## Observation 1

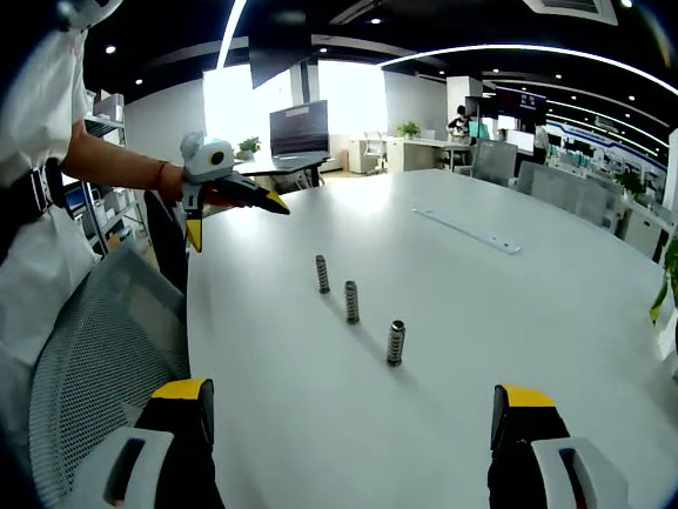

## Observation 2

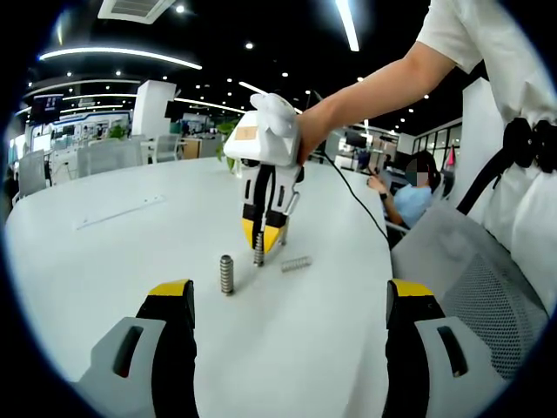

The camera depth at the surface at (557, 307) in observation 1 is 26.9 cm.
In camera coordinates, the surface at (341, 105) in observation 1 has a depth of 420.4 cm.
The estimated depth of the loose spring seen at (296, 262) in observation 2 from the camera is 28.6 cm.
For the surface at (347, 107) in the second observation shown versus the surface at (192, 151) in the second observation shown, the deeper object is the surface at (192, 151) in the second observation shown.
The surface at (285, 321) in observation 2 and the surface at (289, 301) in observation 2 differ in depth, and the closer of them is the surface at (285, 321) in observation 2.
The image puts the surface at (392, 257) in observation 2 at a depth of 35.5 cm.
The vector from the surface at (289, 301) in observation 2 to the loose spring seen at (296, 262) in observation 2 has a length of 7.9 cm.
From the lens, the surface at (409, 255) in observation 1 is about 43.4 cm away.
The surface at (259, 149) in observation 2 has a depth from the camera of 16.7 cm.
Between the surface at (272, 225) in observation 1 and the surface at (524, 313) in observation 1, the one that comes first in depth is the surface at (524, 313) in observation 1.
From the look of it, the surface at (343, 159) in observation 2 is 448.7 cm from the camera.
